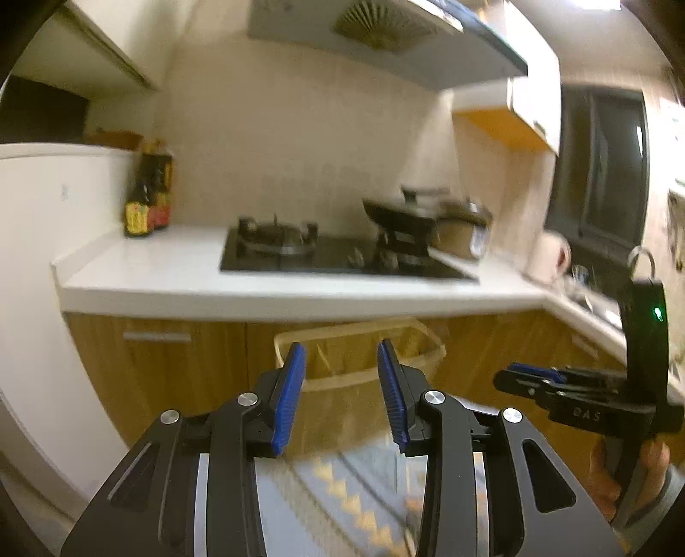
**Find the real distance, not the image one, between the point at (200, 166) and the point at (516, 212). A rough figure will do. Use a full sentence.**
A string stretched from the point at (200, 166) to the point at (516, 212) would measure 161 centimetres.

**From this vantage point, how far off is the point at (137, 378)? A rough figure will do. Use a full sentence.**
In this image, the depth of the point at (137, 378) is roughly 40 centimetres.

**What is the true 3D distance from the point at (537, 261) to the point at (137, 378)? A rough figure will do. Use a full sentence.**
The distance from the point at (537, 261) to the point at (137, 378) is 147 centimetres.

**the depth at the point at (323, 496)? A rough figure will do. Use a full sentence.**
The z-distance from the camera to the point at (323, 496) is 23 centimetres.

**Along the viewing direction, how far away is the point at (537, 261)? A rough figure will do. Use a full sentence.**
The point at (537, 261) lies at roughly 95 centimetres from the camera.

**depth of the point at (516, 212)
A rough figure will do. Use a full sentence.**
The camera sees the point at (516, 212) at a depth of 126 centimetres.

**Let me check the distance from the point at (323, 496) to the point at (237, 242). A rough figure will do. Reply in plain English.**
Straight-line distance, the point at (323, 496) to the point at (237, 242): 61 centimetres.

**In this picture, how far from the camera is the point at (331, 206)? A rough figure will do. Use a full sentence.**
The picture puts the point at (331, 206) at a depth of 102 centimetres.

